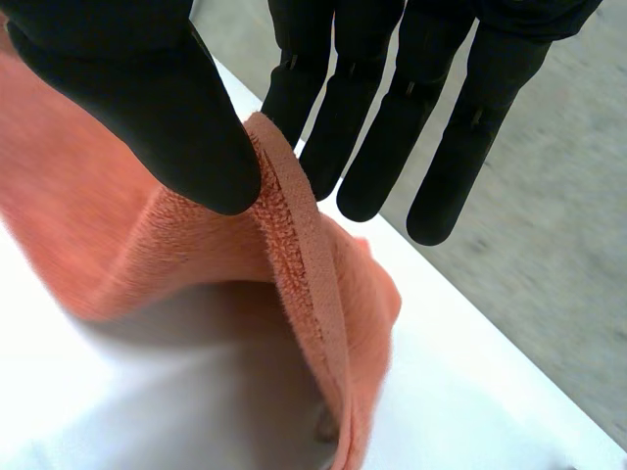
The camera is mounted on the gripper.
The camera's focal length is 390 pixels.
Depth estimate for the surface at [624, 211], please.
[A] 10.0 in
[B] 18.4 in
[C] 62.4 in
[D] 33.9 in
[B] 18.4 in
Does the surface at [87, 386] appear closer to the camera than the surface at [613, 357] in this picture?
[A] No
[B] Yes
[B] Yes
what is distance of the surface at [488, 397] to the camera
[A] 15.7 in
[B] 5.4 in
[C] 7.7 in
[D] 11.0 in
[A] 15.7 in
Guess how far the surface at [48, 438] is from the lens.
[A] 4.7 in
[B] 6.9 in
[B] 6.9 in
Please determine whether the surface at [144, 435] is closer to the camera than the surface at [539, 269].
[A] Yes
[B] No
[A] Yes
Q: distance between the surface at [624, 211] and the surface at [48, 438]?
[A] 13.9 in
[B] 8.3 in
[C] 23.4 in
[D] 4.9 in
[C] 23.4 in
